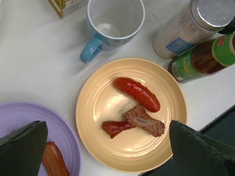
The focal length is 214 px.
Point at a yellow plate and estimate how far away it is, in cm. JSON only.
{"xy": [104, 103], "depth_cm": 38.4}
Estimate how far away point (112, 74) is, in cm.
38.5
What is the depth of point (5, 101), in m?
0.364
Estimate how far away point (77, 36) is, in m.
0.391
